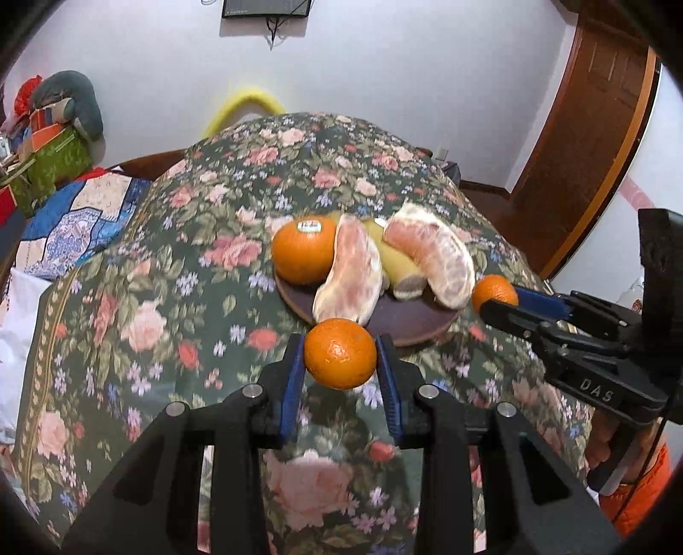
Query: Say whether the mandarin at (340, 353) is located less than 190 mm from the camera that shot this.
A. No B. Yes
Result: B. Yes
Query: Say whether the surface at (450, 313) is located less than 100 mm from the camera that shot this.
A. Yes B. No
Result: B. No
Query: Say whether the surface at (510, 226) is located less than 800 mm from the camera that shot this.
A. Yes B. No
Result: B. No
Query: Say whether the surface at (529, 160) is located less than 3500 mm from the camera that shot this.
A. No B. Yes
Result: B. Yes
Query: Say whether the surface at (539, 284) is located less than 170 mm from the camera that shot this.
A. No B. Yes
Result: A. No
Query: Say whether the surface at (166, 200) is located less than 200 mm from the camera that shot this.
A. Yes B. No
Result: B. No
